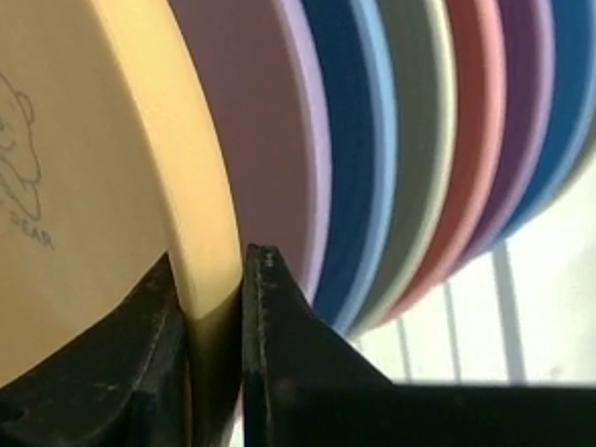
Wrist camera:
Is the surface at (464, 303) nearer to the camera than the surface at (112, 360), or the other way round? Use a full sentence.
Depth-wise, of the surface at (112, 360) and the surface at (464, 303), the nearer is the surface at (112, 360).
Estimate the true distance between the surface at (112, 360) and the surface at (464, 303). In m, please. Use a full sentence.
The actual distance between the surface at (112, 360) and the surface at (464, 303) is close to 0.509 metres.
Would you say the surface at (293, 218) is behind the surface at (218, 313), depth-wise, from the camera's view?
Yep
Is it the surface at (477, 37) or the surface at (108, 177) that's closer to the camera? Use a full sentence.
For the surface at (477, 37) versus the surface at (108, 177), closer to the camera is the surface at (108, 177).
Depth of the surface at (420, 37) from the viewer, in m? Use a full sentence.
Measured from the camera, the surface at (420, 37) is 0.192 metres away.
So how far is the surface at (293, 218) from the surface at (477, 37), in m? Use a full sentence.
The distance separating the surface at (293, 218) and the surface at (477, 37) is roughly 0.076 metres.
